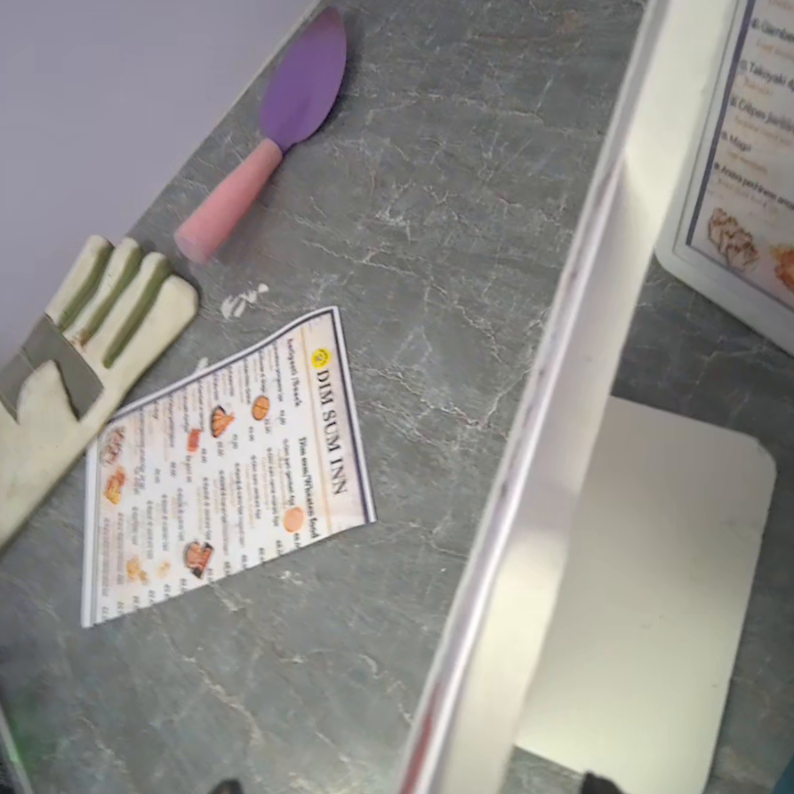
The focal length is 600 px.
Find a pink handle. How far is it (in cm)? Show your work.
Pixel: (205, 228)
Edge pixels: (185, 254), (278, 146)
Span in the image = √((278 − 185)² + (254 − 146)²) = 143 px
True span ≈ 10.5 cm
Depth = focal length × true span ÷ span in the image = 600 × 10.5 ÷ 143 = 44.1 cm
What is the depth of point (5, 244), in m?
0.480
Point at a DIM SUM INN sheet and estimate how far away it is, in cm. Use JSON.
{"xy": [223, 469], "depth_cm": 37.2}
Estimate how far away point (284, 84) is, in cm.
45.4
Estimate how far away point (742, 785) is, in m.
0.228
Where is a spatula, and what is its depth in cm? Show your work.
Pixel: (307, 80)
Edge pixels: (198, 262), (342, 24)
Span in the image = √((342 − 198)² + (262 − 24)²) = 278 px
True span ≈ 20.6 cm
Depth = focal length × true span ÷ span in the image = 600 × 20.6 ÷ 278 = 44.5 cm
